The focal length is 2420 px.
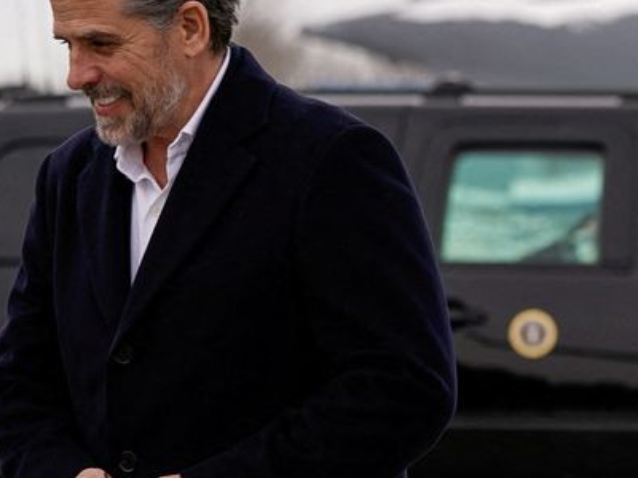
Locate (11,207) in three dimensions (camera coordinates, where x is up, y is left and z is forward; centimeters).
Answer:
(10, 99, 784)

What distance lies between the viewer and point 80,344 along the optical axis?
10.3 ft

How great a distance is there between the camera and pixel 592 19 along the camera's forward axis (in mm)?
22108

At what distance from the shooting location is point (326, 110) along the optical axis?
313cm

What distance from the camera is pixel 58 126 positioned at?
797cm

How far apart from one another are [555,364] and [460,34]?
1511 cm

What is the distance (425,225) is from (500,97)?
4.97 meters

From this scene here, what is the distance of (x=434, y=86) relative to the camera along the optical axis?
803cm

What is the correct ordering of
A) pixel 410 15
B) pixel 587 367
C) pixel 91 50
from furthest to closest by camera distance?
1. pixel 410 15
2. pixel 587 367
3. pixel 91 50

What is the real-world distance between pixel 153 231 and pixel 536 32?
63.1ft

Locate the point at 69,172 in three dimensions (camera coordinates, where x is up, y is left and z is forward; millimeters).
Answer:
(89, 337, 3289)

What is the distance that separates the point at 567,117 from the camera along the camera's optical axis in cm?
786

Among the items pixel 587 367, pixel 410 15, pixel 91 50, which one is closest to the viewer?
pixel 91 50

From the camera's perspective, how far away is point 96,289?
3117 mm

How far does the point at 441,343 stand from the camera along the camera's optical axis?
9.97 feet

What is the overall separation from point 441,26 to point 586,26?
1.38m

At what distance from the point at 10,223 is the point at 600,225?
1.89 meters

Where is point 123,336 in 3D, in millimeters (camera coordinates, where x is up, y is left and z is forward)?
(-123, 244, 3045)

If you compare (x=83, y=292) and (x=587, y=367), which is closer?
(x=83, y=292)

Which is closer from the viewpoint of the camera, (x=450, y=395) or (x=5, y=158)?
(x=450, y=395)

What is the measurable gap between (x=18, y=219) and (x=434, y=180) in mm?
1343

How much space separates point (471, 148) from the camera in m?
7.85

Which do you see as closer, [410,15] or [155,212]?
[155,212]
